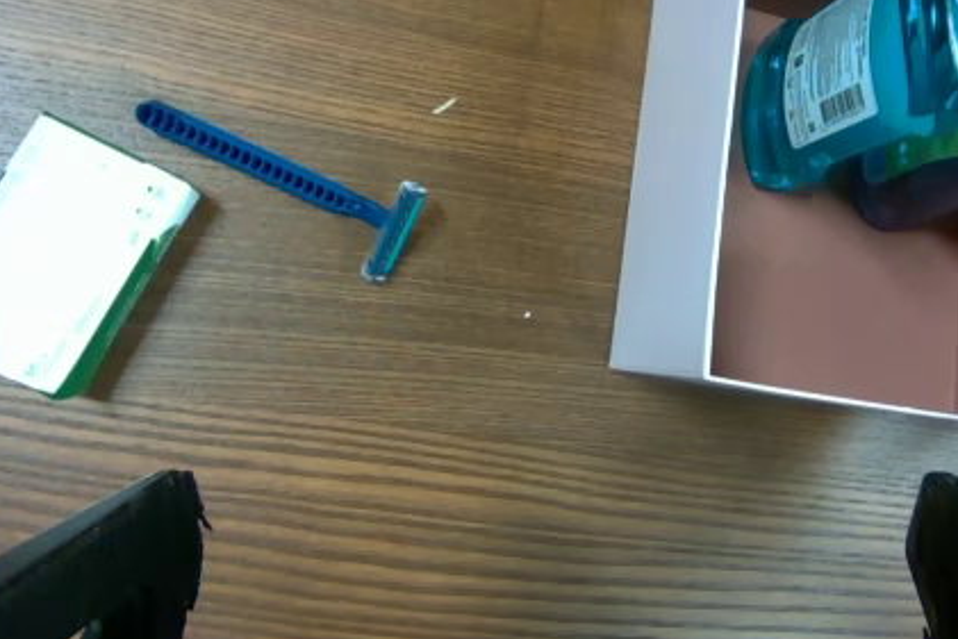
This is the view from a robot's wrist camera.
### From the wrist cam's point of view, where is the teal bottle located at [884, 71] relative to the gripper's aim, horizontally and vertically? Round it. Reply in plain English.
Move 0.12 metres to the right and 0.01 metres up to align with the teal bottle located at [884, 71].

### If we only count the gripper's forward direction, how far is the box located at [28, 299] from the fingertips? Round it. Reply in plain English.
The box located at [28, 299]: 0.15 metres.

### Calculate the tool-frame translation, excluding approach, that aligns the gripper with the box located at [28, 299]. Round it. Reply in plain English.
The in-plane displacement from the gripper axis to the box located at [28, 299] amounts to 0.18 metres to the left and 0.05 metres down.

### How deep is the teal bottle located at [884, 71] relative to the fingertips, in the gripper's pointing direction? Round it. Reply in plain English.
Approx. 0.19 metres.

